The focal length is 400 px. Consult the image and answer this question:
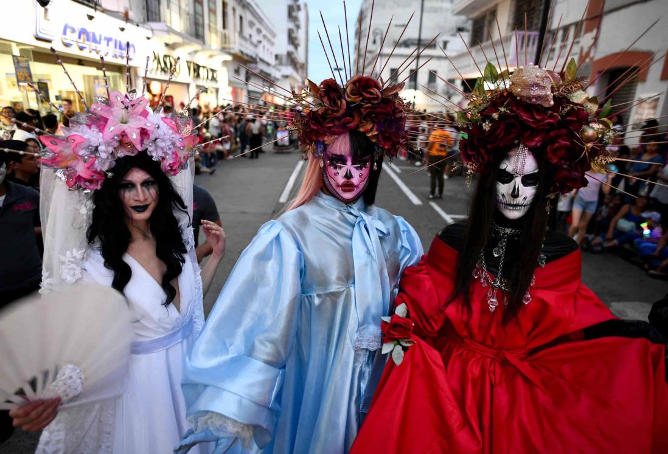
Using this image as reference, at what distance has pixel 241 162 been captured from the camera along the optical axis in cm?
1581

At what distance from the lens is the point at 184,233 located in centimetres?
215

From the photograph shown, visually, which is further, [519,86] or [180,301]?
[180,301]

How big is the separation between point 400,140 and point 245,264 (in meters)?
0.94

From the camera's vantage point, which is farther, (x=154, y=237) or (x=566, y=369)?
(x=154, y=237)

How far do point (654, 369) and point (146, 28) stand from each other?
697 inches

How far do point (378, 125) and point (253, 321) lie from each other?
105cm

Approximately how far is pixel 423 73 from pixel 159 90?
34.9 meters

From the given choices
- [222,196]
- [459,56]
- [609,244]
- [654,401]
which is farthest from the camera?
[459,56]

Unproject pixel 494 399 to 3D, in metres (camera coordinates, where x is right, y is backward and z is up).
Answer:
(0.62, -1.55, -0.66)

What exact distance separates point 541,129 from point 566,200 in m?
5.77

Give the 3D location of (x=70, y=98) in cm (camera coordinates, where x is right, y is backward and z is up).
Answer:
(-658, -1007, 322)

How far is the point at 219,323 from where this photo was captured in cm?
174

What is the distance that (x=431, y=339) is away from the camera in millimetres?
1827

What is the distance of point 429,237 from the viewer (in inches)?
269

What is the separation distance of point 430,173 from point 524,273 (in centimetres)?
859

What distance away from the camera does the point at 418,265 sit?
1.93m

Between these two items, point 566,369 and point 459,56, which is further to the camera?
point 459,56

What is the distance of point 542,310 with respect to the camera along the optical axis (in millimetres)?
1607

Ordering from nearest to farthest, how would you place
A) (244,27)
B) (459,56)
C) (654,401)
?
1. (654,401)
2. (459,56)
3. (244,27)

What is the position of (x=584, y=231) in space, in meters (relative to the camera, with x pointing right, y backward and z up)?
(3.99, -6.43, -0.08)

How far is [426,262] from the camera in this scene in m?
1.88

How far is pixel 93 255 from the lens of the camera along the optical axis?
6.06 feet
